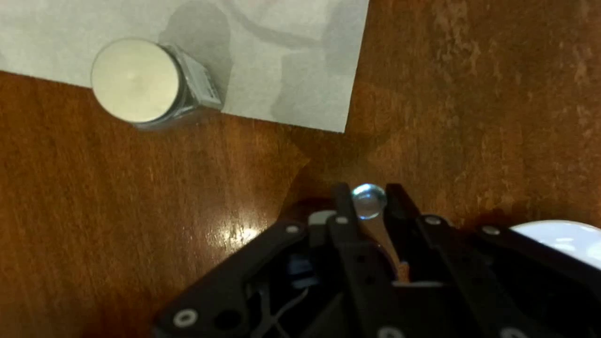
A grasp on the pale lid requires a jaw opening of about 42mm.
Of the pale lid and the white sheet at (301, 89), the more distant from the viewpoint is the white sheet.
